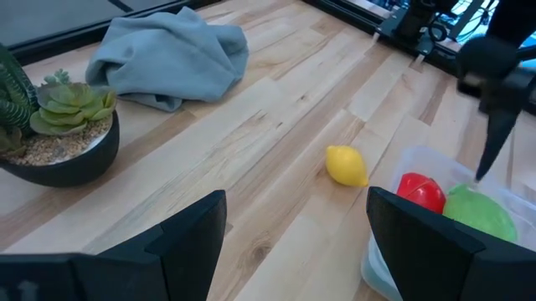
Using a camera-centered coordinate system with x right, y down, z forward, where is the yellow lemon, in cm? (8.7, 1.2, 31.6)
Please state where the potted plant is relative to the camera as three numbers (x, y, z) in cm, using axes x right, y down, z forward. (-18.4, -3.3, 23.3)
